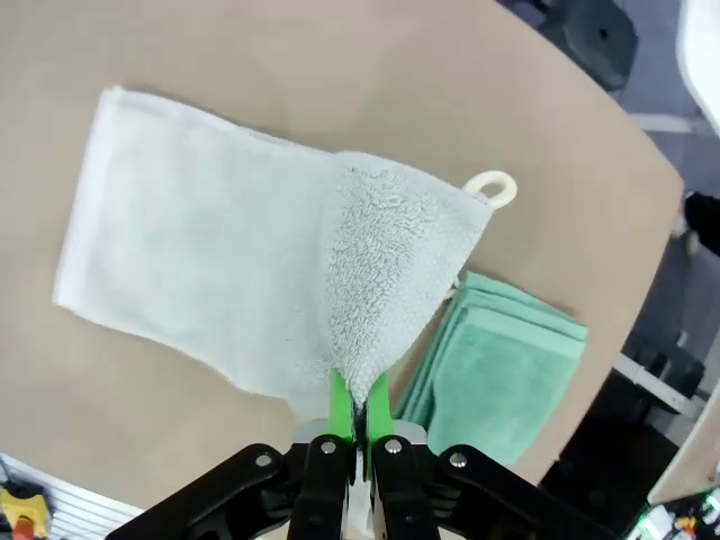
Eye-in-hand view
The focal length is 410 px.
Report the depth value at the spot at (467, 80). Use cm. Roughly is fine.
30 cm

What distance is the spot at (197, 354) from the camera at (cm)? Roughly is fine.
31 cm

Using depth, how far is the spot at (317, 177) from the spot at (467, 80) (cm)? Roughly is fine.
15 cm

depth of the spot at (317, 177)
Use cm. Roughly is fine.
30 cm

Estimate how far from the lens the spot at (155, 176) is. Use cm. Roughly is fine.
27 cm

